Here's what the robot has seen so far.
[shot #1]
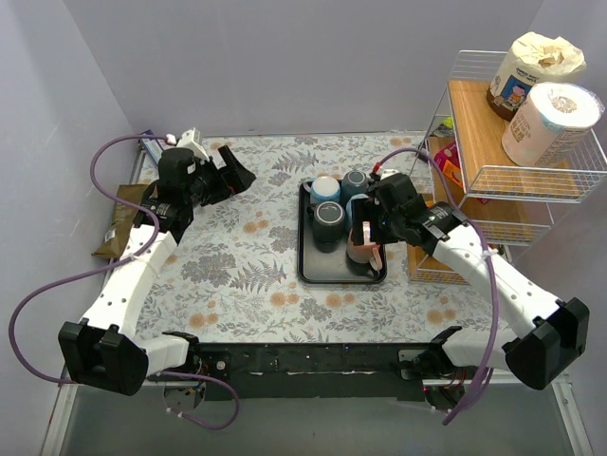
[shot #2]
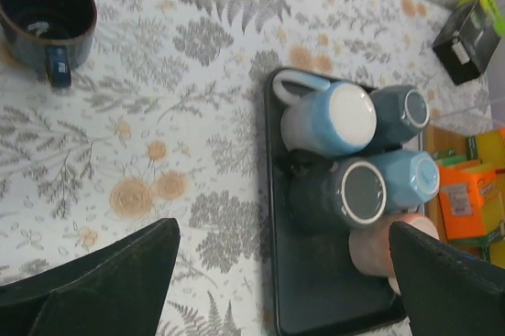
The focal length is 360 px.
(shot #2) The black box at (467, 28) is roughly 0.11 m across.
